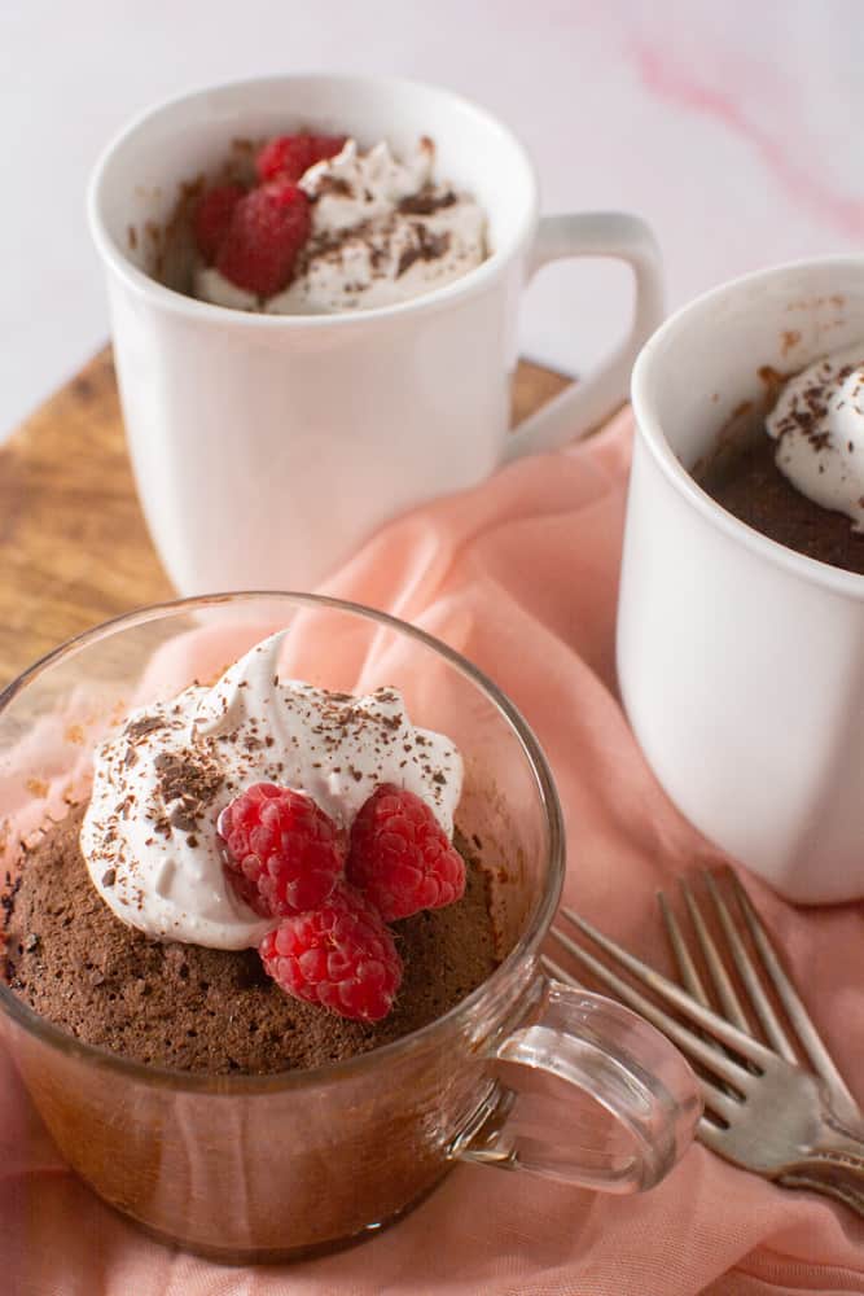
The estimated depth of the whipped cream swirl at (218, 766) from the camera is 37.4 centimeters.
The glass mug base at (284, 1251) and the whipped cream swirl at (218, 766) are 8.0 centimeters apart.
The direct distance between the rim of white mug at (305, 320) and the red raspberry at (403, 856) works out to 12.0 centimeters.
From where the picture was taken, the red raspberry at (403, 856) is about 35.8 centimeters away.
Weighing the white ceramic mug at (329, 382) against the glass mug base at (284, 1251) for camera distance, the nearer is the glass mug base.
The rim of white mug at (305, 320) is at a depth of 43.0 centimeters.
